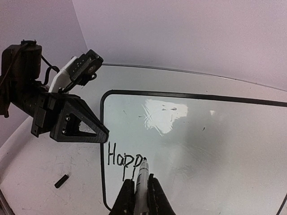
i need the depth for pixel <269, 164> 148 millimetres
depth of pixel <19, 168> 351 millimetres
Using depth, how far is pixel <153, 110> from pixel <15, 55>? 225 millimetres
How do pixel <88, 159> and pixel <153, 110> compare, which is closer to the camera? pixel <153, 110>
How much distance separates the camera from pixel <185, 173>? 185 millimetres
For this image, determine the depth of pixel <15, 55>. 175 millimetres
What distance separates pixel <269, 164> from pixel <174, 110>? 156 millimetres
How far do you reckon pixel <88, 159> is from pixel <19, 168>? 252 millimetres
